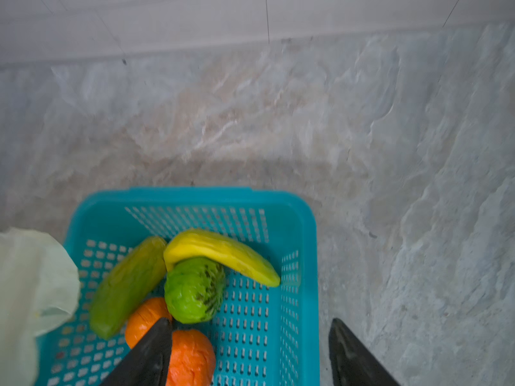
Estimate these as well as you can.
> Which way should the wrist camera pan, right or left, to bring the small orange at (144, 315) to the middle of the image?
left
> Which way should a virtual pan shift the view, left or right, so that the small orange at (144, 315) drifts toward the centre?
left
> If the gripper sweeps from the far left of the camera view to the far right, does it pass the bumpy green fruit at (194, 293) before or after passing its current position?
before
